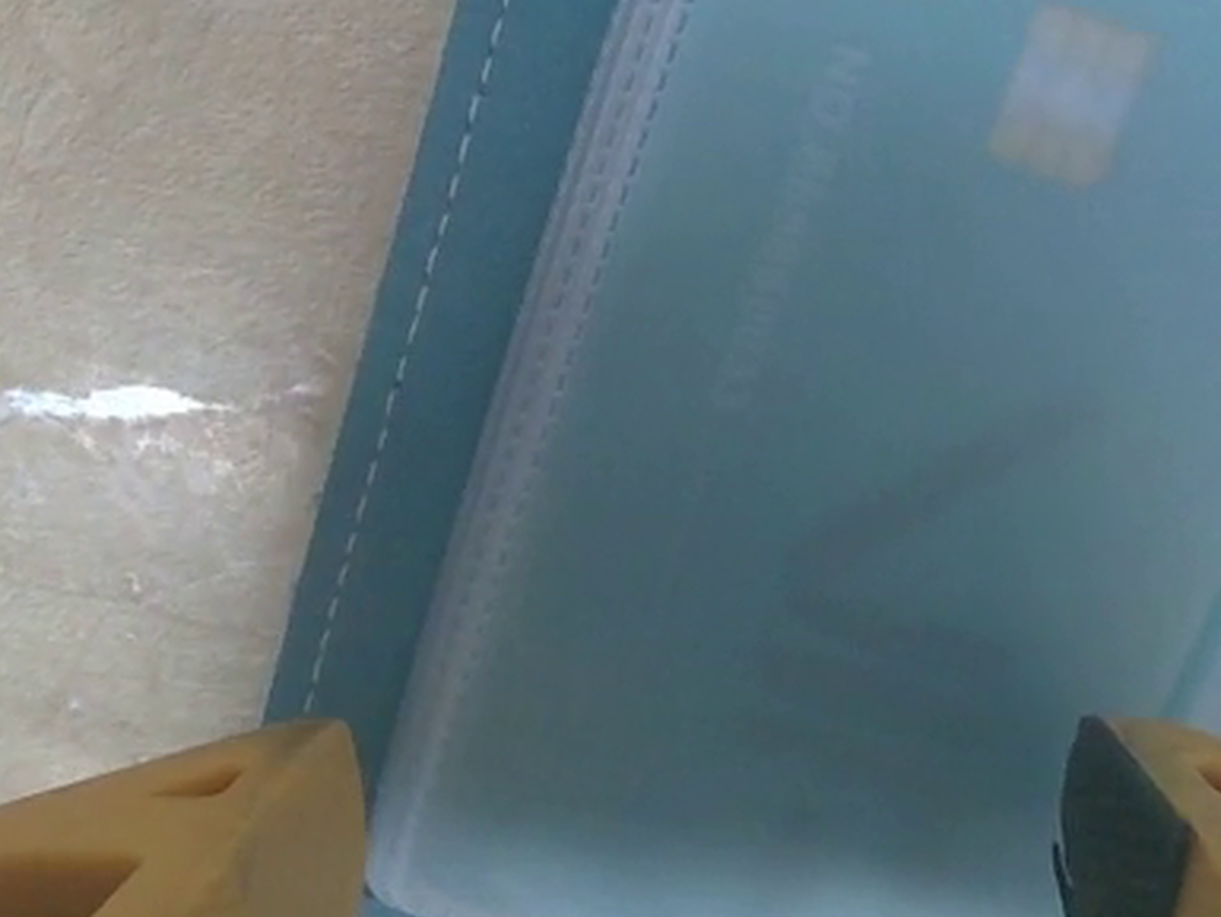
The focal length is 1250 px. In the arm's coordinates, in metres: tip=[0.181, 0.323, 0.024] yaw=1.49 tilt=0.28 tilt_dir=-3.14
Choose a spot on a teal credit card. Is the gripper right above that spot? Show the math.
Teal credit card: at (1032, 179)
Where the gripper would land: (724, 731)
Gap right in the picture ≈ 0.023 m
Gap up in the picture ≈ 0.044 m
Picture right, in the arm's axes = (cos(yaw), sin(yaw)) = (cos(1.49), sin(1.49)) = (0.081, 0.997)
Picture up, in the arm's axes = (-sin(yaw), cos(yaw)) = (-0.997, 0.081)
Move = gap right × picture right + gap up × picture up = 0.023 × (0.081, 0.997) + 0.044 × (-0.997, 0.081) = (-0.042, 0.026) m
Target = tip + move = (0.181, 0.323) + (-0.042, 0.026) = (0.139, 0.349) m
Distance to move = √((-0.042)² + 0.026²) = 0.049 m
Lined up (within 0.02 m)? 0.049 ≥ 0.02, so no
